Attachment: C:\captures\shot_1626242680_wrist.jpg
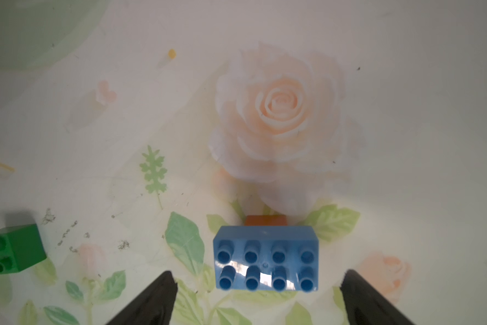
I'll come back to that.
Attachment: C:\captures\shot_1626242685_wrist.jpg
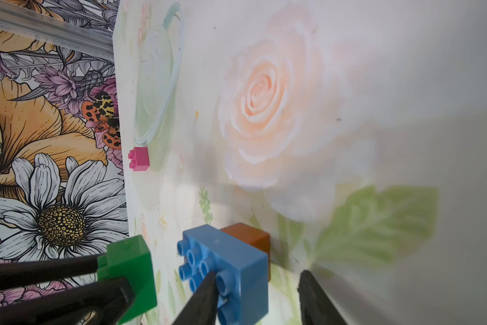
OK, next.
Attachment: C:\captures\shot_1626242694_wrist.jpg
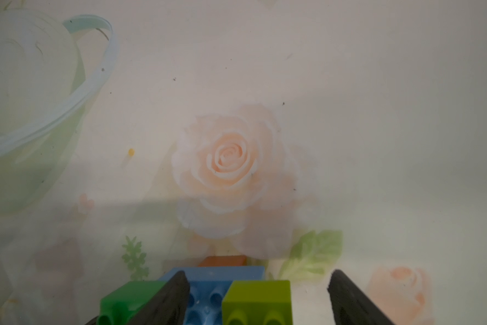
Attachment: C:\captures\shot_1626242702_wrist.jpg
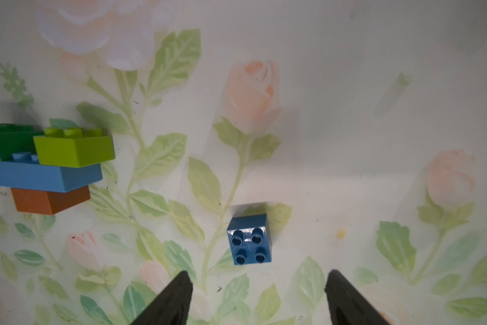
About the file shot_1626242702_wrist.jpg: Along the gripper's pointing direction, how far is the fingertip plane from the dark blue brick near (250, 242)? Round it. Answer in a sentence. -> Along the gripper's pointing direction, the dark blue brick near (250, 242) lies ahead of the fingertips by 5 centimetres.
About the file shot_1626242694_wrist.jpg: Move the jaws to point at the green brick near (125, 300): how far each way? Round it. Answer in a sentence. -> In the wrist camera view, aligning the jaws with the green brick near (125, 300) takes a move of 7 centimetres left and 1 centimetre down.
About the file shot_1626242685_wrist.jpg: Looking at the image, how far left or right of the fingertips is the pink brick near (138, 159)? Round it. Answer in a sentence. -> Measured left/right from the fingertips, the pink brick near (138, 159) sits 20 centimetres left.
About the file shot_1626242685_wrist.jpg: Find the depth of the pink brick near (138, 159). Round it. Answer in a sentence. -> The pink brick near (138, 159) sits 30 centimetres from the camera.
